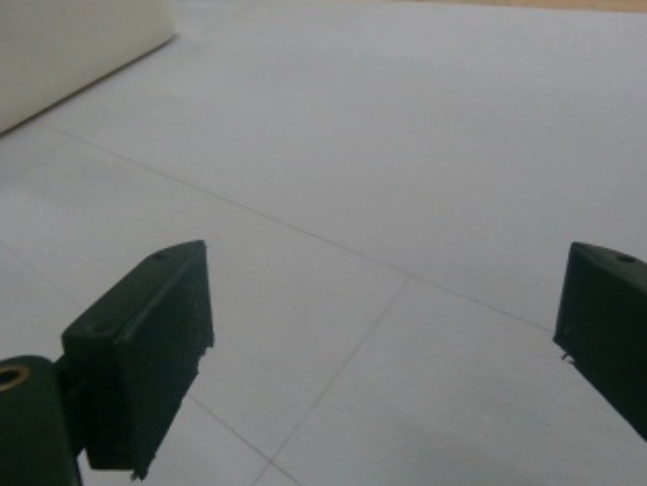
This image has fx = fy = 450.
How far is the spot at column 534, row 156 from me, looking through this camera? Round it.
9 inches
Ranking the spot at column 418, row 429 and the spot at column 77, row 104 by distance from the camera, which comes out farther?
the spot at column 77, row 104
Estimate the camera's range to the bin at column 27, row 58. Round it.
14 inches
The spot at column 391, row 375 and the spot at column 1, row 230: which is further from the camera?
the spot at column 1, row 230
Estimate, in the real 3D scene, the distance from the bin at column 27, row 58 to the spot at column 77, row 104. Round it.
2 inches
i need the depth for the spot at column 503, row 313
Round it.
7 inches
